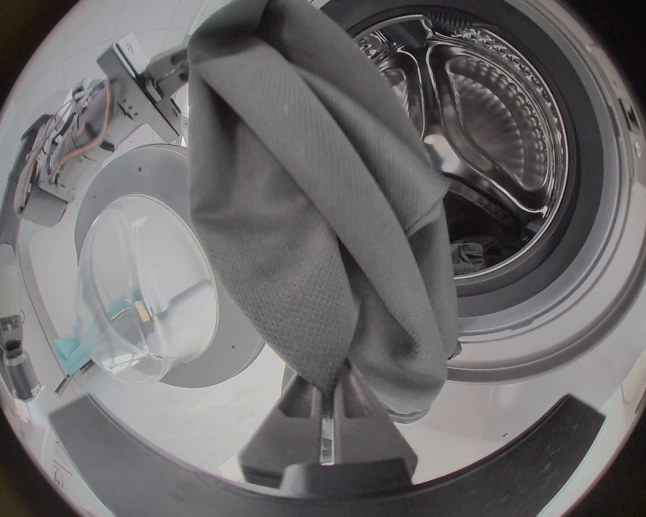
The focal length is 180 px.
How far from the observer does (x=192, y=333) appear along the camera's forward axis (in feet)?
0.745

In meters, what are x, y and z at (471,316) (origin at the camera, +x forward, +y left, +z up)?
(0.127, -0.138, -0.054)

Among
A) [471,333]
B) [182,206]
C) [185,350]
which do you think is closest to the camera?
[471,333]

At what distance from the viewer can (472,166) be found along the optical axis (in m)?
0.239

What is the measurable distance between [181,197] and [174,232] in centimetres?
5.1

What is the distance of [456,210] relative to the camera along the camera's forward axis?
31.3 cm

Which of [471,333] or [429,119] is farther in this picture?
[429,119]

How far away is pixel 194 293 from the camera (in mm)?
220

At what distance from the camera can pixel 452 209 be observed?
319mm

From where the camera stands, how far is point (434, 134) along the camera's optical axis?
251 millimetres

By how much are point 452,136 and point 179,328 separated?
578 mm

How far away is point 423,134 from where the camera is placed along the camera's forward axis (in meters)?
0.262

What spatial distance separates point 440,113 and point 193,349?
0.608m

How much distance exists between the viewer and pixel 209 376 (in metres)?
0.249

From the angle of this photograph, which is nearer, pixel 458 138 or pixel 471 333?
pixel 471 333

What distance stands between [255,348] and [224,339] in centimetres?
5.3

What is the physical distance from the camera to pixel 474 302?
0.139 metres

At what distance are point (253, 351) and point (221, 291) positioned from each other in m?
0.115

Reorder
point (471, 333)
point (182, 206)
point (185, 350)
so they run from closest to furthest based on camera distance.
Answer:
point (471, 333) < point (182, 206) < point (185, 350)

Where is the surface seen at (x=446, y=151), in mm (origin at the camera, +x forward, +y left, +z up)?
(254, -232, 201)

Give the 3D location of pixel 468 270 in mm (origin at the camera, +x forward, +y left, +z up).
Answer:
(189, -190, -16)

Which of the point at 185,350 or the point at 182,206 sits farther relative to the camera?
the point at 185,350

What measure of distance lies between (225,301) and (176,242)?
0.112 meters
